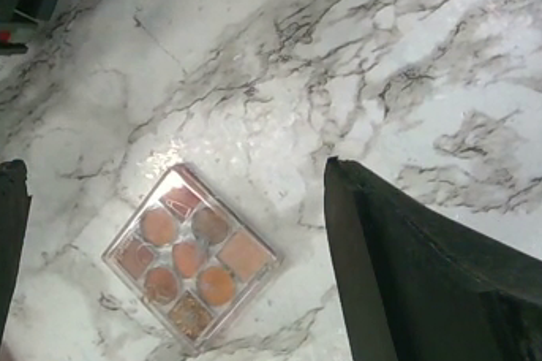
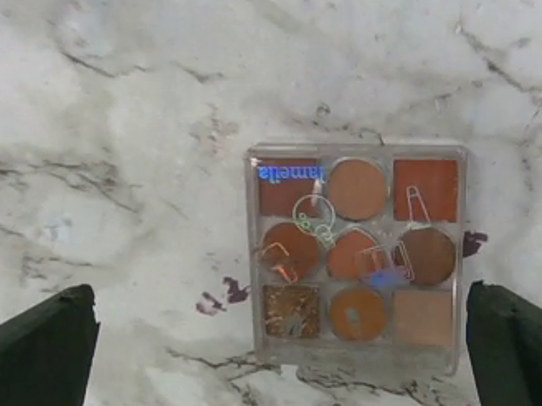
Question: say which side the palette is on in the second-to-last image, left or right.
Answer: left

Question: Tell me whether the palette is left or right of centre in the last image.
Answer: right

